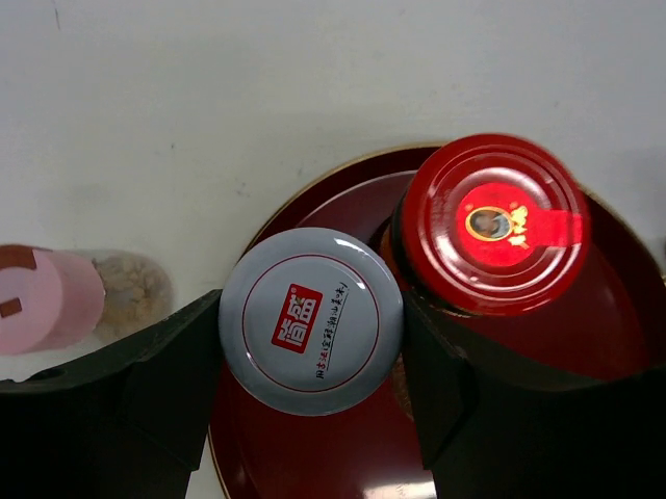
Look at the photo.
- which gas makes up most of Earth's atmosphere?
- Nitrogen
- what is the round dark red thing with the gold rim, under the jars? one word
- Tray
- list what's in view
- A jar with a white lid held between black gripper fingers, a jar with a red lid, a dark red round tray, and a small container with a pink lid on a pale surface.
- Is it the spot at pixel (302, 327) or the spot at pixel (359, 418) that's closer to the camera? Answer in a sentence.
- The nearer to the camera, of the spot at pixel (302, 327) and the spot at pixel (359, 418), is the spot at pixel (302, 327).
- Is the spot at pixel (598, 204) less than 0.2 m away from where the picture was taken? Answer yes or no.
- no
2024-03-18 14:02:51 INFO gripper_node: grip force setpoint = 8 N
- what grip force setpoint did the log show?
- 8 N
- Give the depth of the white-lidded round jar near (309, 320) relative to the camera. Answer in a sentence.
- The scene depth at the white-lidded round jar near (309, 320) is 0.131 m.
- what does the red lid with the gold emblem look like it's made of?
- Shiny metal
